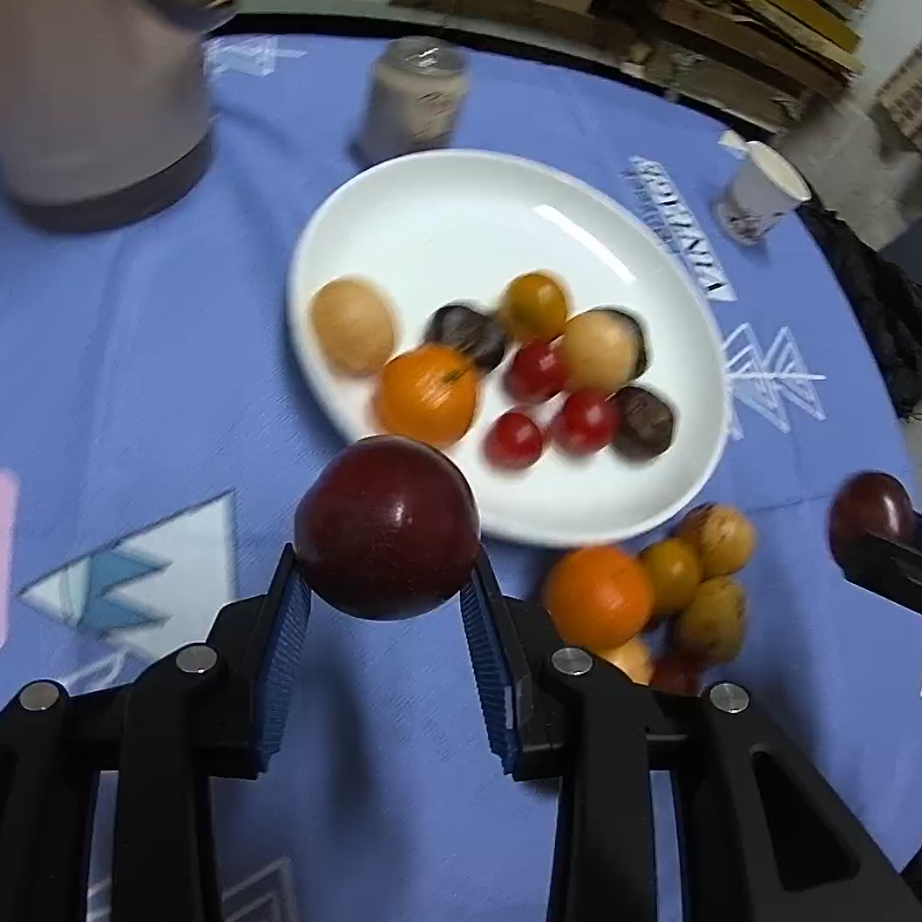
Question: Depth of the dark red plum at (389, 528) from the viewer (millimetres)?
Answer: 97

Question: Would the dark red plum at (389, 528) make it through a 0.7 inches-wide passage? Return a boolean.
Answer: false

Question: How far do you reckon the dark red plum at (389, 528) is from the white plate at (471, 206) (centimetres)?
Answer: 29.3

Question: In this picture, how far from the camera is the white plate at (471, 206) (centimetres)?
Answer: 33.3

